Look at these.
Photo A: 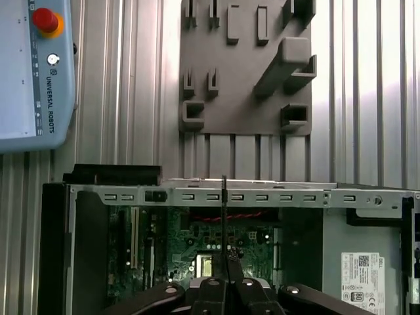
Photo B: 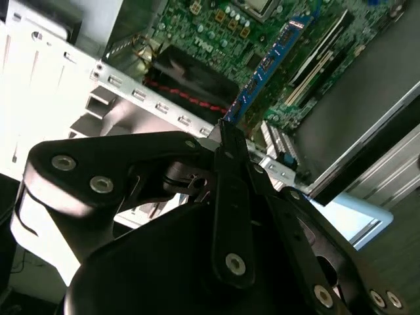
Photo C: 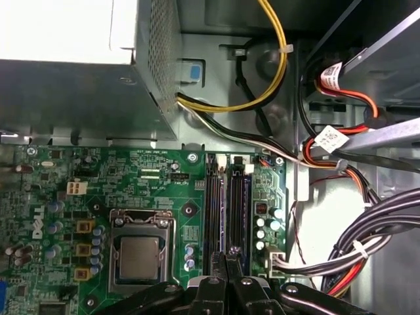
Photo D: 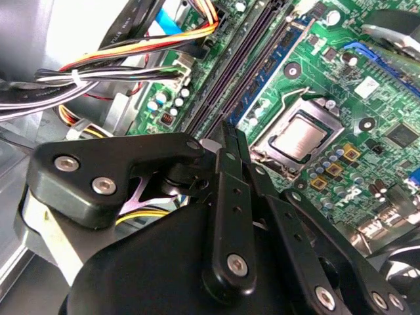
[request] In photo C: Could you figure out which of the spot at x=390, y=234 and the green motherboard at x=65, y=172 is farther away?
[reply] Probably the green motherboard at x=65, y=172.
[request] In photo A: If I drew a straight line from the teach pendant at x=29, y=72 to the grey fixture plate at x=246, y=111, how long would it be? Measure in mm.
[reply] Around 319mm.
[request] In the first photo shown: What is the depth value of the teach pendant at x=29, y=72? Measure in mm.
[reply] Looks like 367mm.
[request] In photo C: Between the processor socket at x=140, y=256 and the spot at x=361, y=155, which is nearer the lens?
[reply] The nearer one is the spot at x=361, y=155.
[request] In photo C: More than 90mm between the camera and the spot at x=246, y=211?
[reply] Yes
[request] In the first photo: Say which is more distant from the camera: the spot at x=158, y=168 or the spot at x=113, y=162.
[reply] The spot at x=113, y=162 is the farther one.
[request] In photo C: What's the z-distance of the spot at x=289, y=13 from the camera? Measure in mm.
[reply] 199mm, roughly.
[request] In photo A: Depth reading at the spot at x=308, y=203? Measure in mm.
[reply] 236mm, roughly.
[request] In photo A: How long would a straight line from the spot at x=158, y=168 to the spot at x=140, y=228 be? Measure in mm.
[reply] Close to 151mm.
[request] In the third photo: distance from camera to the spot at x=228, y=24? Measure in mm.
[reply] That's 220mm.
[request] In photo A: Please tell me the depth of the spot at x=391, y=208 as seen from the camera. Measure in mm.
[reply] Close to 238mm.
